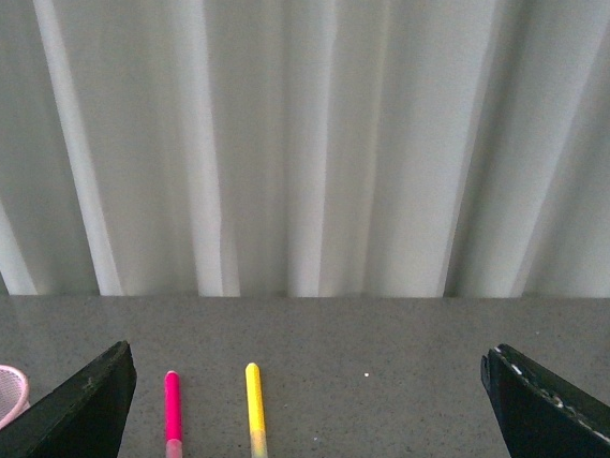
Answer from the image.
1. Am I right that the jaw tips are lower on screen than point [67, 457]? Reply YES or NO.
NO.
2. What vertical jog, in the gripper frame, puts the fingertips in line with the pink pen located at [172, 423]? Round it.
29 cm down.
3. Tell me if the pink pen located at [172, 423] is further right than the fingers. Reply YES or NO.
NO.
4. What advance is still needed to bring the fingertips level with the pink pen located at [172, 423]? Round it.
22 cm.
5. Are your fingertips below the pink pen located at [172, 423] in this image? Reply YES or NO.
NO.
